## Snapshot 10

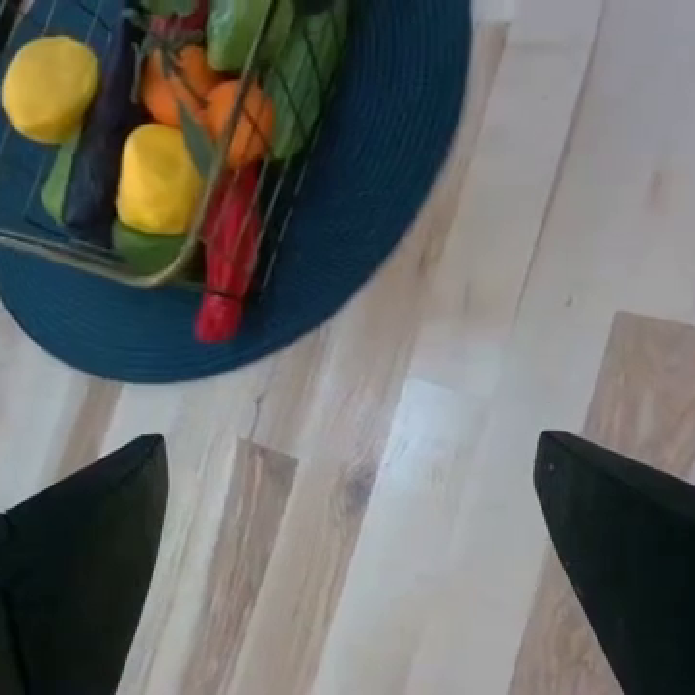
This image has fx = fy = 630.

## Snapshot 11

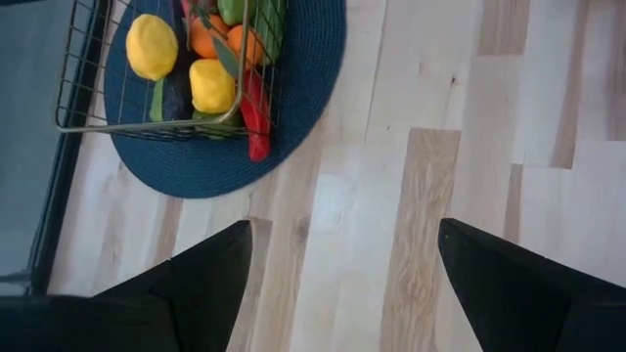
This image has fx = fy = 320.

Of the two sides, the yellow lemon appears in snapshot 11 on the left.
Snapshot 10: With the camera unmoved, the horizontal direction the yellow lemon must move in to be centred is right.
